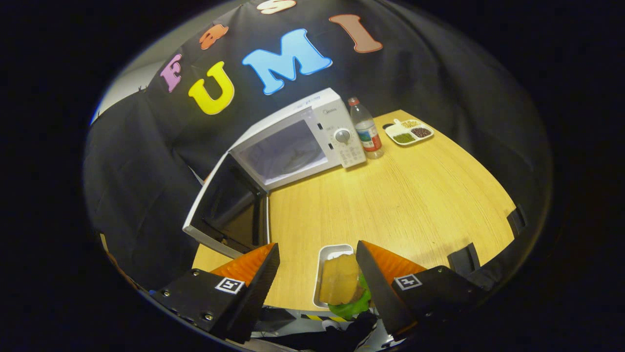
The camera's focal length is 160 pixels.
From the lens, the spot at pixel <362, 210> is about 36.3 centimetres away.
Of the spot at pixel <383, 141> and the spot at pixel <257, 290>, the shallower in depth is the spot at pixel <257, 290>.
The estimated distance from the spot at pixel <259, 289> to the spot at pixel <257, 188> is 47.3 centimetres.
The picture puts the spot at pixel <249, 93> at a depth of 60.9 centimetres.
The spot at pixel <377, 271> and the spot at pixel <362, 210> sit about 28.4 centimetres from each other.
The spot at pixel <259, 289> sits 7.4 centimetres from the camera.
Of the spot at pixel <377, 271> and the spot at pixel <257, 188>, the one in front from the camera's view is the spot at pixel <377, 271>.
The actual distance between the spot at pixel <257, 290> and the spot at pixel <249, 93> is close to 83.4 centimetres.
